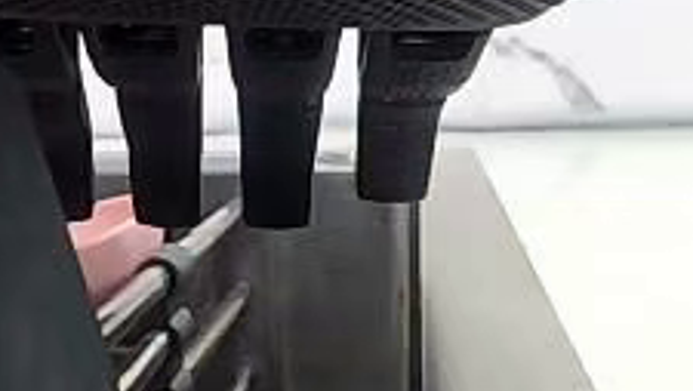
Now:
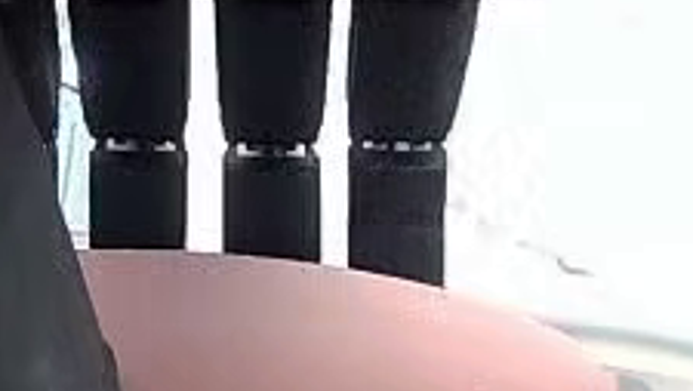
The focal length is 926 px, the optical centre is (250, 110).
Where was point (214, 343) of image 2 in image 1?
out of view
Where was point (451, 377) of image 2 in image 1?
hidden
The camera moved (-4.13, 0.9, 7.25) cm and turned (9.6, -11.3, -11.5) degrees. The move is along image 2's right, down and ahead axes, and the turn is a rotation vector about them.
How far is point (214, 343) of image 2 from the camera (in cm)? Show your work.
Same point in image 1: out of view, so can't triangulate
Depth ≈ 12.1 cm
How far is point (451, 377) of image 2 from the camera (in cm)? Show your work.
Same point in image 1: hidden, so can't triangulate
Depth ≈ 12.9 cm
